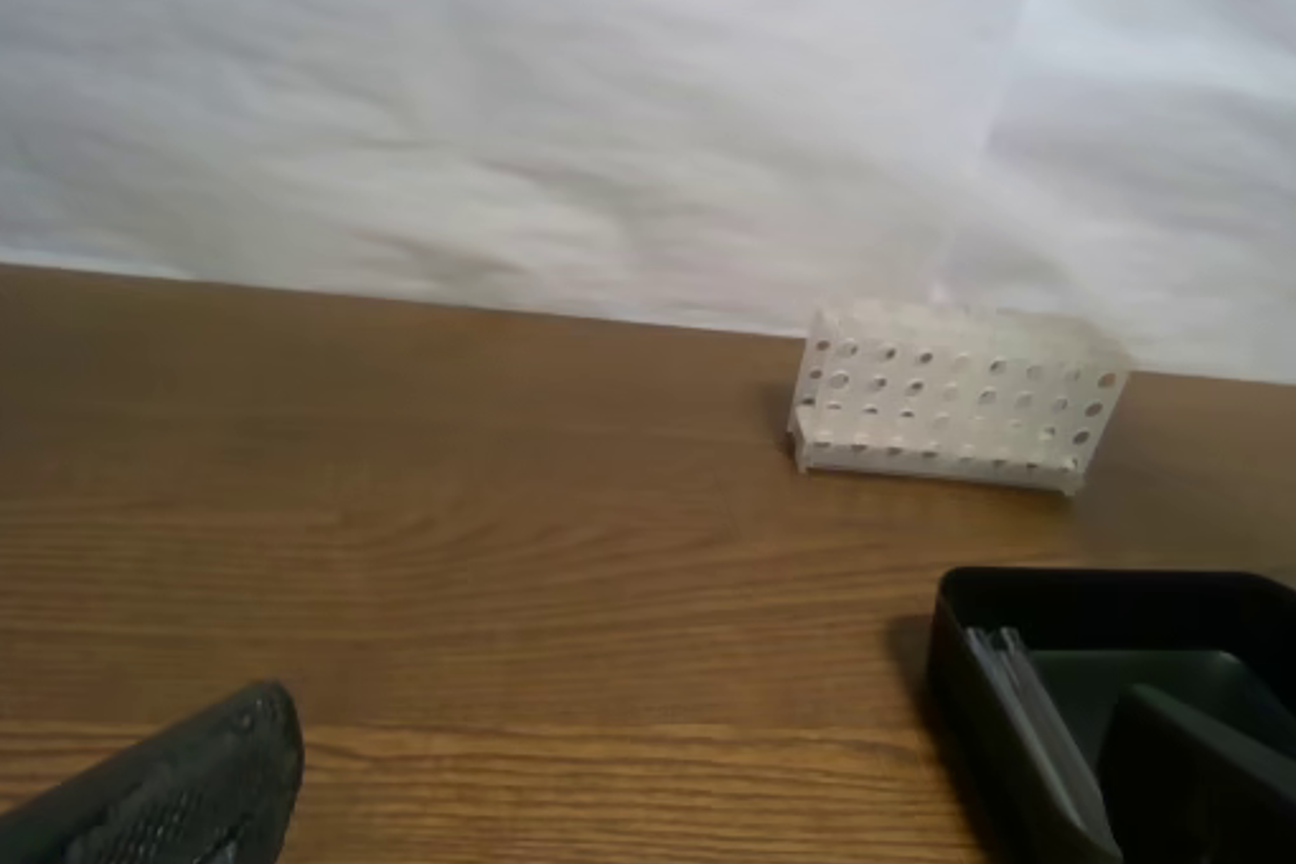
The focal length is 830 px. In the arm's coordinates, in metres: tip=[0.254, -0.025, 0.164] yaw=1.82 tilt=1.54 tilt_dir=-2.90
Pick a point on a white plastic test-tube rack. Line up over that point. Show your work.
White plastic test-tube rack: pixel (969, 395)
Where the gripper would land: below the image
Error right in the image ≈ 0.158 m
Error up in the image ≈ 0.383 m
Image right, in the arm's axes = (cos(yaw), sin(yaw)) = (cos(1.82), sin(1.82)) = (-0.247, 0.969)
Image up, in the arm's axes = (-sin(yaw), cos(yaw)) = (-0.969, -0.247)
Move = error right × image right + error up × image up = 0.158 × (-0.247, 0.969) + 0.383 × (-0.969, -0.247) = (-0.410, 0.059) m
New position = tip + move = (0.254, -0.025) + (-0.410, 0.059) = (-0.156, 0.034) m
Distance to move = √((-0.410)² + 0.059²) = 0.414 m
Already lined up (within 0.02 m)? 0.414 ≥ 0.02, so no
